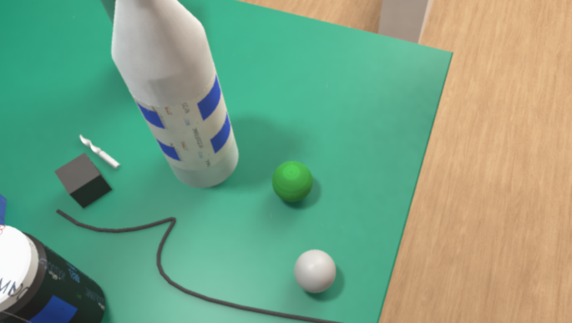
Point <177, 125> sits 43.8 centimetres from the camera.
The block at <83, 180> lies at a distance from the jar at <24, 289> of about 17.3 centimetres.
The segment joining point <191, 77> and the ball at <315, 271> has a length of 20.4 centimetres.
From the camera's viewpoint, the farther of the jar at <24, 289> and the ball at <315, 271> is the ball.
